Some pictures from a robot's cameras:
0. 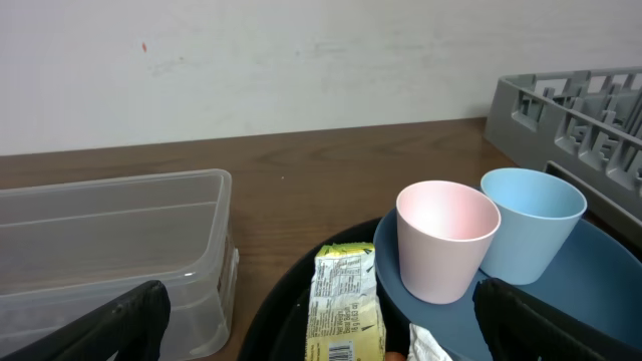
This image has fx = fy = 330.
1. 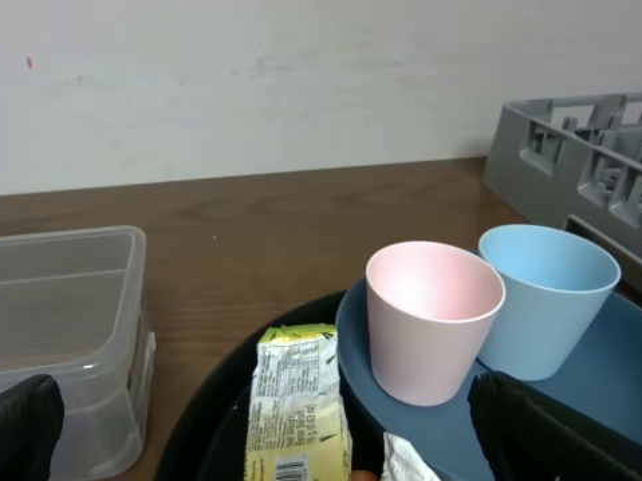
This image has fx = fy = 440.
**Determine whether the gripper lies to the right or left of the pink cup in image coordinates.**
left

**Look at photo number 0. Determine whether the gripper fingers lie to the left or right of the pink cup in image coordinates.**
left

